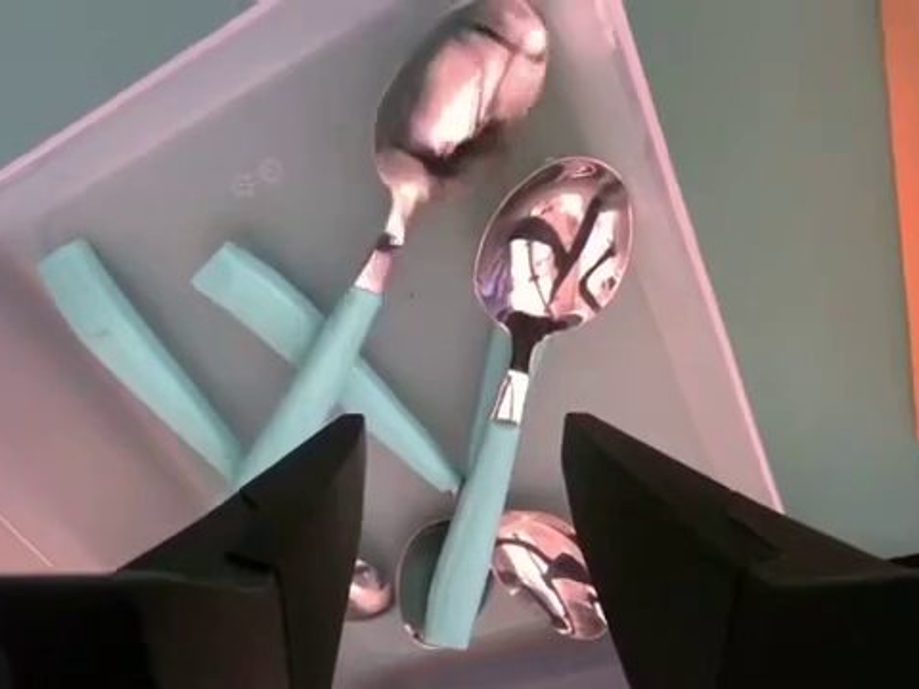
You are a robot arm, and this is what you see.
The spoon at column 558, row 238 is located 7.1 centimeters from the end effector's fingertips.
